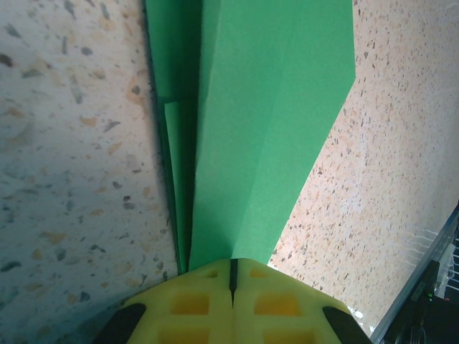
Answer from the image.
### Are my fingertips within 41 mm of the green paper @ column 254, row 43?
no

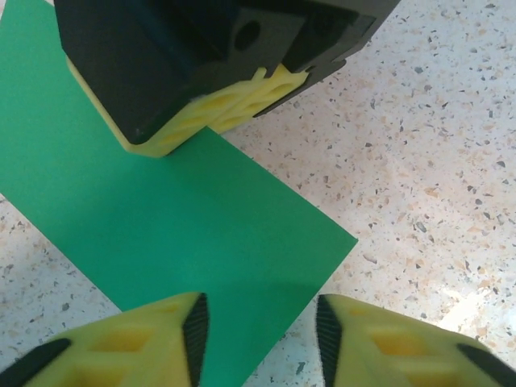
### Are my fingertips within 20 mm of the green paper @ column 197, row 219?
no

